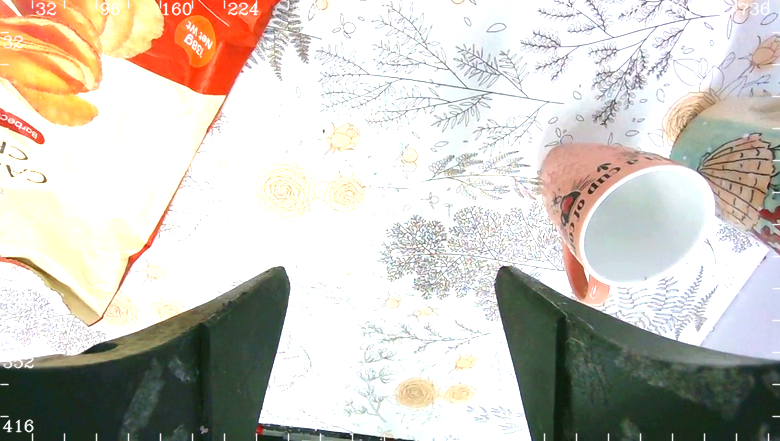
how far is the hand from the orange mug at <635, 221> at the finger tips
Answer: 170 mm.
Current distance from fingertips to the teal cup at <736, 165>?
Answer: 212 mm.
